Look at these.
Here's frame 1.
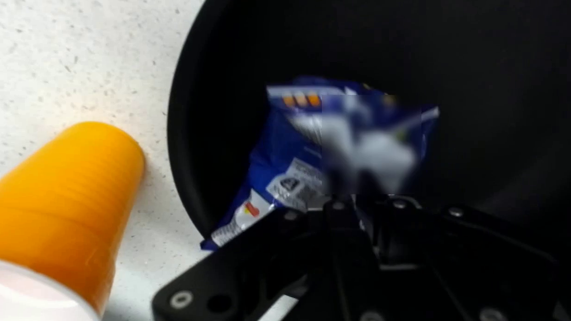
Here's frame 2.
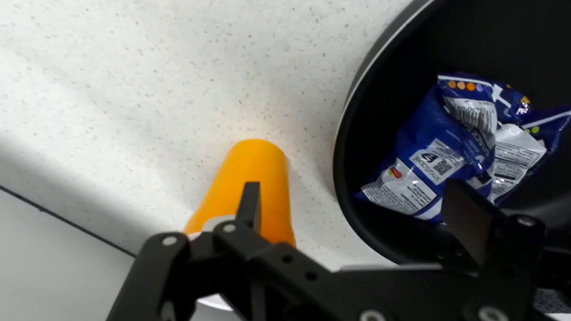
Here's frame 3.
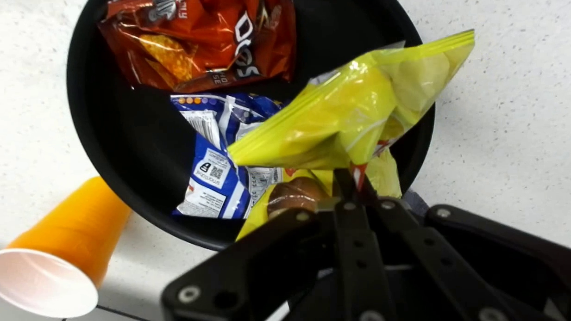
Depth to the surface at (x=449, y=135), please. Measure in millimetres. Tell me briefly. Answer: The depth of the surface at (x=449, y=135) is 326 millimeters.
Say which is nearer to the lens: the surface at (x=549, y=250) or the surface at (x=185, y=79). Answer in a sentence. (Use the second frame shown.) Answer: Comparing the surface at (x=549, y=250) with the surface at (x=185, y=79), the nearer to the camera is the surface at (x=549, y=250).
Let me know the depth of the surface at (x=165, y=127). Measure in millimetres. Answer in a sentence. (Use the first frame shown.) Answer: Looking through the camera, the surface at (x=165, y=127) is about 230 millimeters away.
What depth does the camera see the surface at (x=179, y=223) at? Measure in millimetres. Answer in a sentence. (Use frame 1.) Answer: Seen from the camera, the surface at (x=179, y=223) lies at a depth of 288 millimeters.
